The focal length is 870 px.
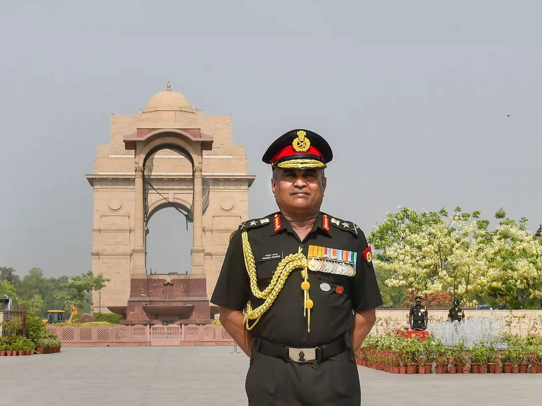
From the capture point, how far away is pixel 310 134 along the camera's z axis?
5201mm

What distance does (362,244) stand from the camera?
17.4 ft

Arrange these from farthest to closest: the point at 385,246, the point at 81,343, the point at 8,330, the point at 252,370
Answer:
the point at 385,246 > the point at 81,343 > the point at 8,330 > the point at 252,370

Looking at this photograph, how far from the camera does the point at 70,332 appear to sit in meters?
39.7

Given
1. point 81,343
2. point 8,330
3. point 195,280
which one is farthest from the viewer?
point 195,280

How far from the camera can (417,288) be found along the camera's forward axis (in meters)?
49.2

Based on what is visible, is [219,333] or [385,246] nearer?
[219,333]

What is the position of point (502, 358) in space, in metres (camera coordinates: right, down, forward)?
(5.54, 3.73, 21.16)

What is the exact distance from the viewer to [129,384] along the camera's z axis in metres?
17.8

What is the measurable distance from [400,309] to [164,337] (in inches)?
439

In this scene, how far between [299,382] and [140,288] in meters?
43.4

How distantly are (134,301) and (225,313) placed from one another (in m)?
42.6

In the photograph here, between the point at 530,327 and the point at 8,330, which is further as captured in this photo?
the point at 530,327

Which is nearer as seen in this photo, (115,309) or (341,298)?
(341,298)

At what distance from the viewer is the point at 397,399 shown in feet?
47.3

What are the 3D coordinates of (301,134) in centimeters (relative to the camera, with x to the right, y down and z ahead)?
(18, -41, 521)

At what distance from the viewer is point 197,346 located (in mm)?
39397

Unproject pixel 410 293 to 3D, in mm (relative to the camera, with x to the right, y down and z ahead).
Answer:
(8713, 5655, 54741)

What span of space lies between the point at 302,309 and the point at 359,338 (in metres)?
0.43

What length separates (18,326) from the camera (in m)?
31.5

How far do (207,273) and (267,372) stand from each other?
73158 millimetres

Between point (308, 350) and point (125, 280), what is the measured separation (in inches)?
2945

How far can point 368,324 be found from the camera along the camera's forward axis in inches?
207
